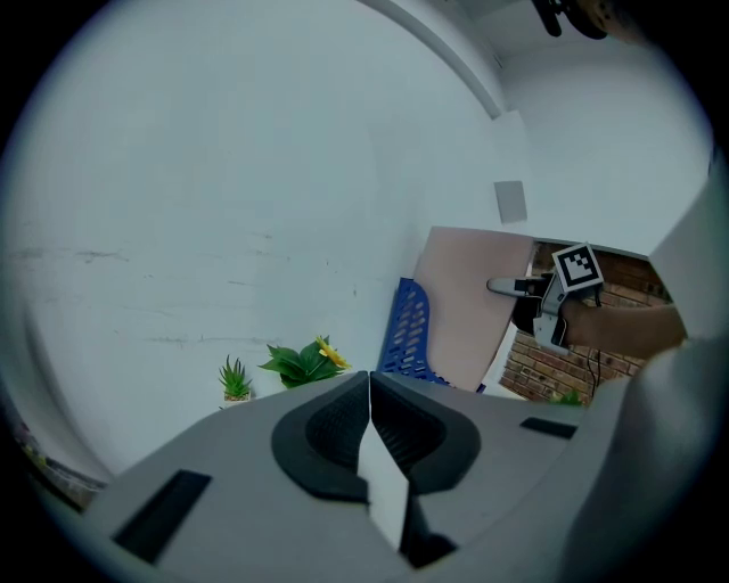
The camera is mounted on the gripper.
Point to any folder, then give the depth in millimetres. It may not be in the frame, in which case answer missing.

(472, 306), 316 mm

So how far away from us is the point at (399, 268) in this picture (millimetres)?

442 mm

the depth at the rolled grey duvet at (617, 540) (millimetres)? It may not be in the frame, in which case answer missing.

missing

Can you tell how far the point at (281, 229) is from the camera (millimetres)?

287 mm

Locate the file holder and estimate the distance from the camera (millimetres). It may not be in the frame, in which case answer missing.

(404, 331), 398 mm

